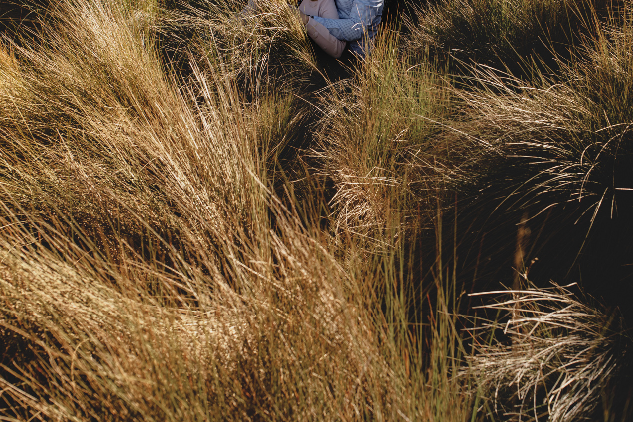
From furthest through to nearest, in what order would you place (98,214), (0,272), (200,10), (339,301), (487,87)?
(200,10) → (487,87) → (98,214) → (0,272) → (339,301)

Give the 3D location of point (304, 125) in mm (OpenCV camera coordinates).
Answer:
(-58, -453, 2891)

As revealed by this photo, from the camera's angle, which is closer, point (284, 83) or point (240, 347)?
point (240, 347)

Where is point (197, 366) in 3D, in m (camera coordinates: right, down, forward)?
(-0.25, 0.33, 1.27)

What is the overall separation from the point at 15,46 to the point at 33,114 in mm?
768

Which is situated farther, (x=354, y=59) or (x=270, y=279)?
(x=354, y=59)

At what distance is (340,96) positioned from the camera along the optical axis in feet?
9.99

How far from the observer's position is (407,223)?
1969 mm

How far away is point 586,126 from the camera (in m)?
1.84

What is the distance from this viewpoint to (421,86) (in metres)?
2.42

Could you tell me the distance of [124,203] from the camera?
1.91 m

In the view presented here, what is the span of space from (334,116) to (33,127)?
1339 millimetres

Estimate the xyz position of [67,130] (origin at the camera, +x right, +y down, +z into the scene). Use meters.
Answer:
(-1.07, -0.36, 2.48)

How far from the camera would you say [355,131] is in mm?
2358

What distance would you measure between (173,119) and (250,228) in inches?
27.0

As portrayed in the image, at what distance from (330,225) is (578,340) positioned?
3.10 ft

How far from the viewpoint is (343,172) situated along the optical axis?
2.26 meters

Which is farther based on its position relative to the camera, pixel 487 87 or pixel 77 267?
pixel 487 87

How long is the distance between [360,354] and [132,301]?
1.81ft

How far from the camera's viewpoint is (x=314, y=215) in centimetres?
193

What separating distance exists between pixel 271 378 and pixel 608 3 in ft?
7.91

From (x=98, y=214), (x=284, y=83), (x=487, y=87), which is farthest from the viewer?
(x=284, y=83)

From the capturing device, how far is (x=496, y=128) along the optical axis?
2013 millimetres
